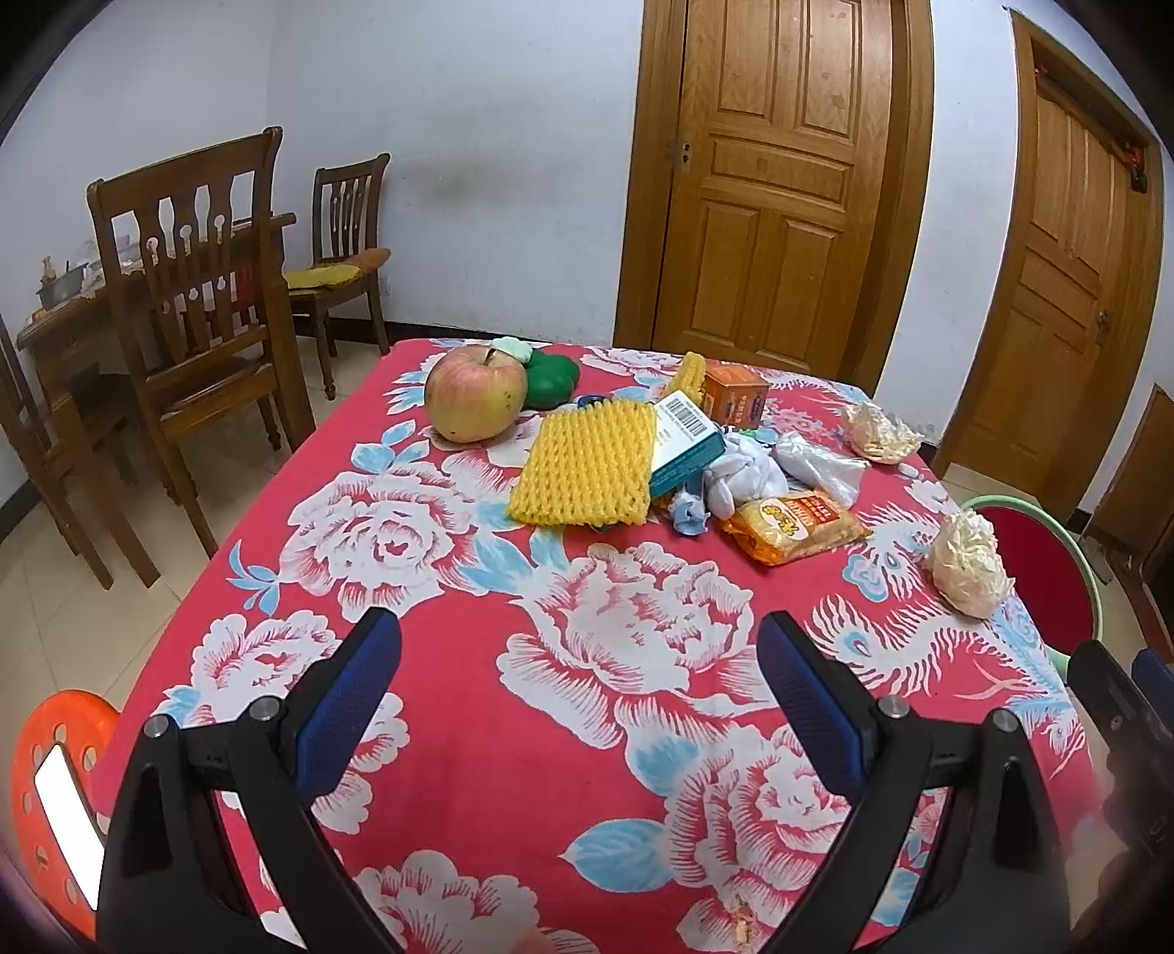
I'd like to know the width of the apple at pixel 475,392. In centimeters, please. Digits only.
7.1
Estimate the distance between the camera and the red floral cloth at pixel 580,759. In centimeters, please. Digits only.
15.4
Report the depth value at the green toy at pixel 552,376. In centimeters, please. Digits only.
37.4
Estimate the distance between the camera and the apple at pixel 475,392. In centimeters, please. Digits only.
28.7
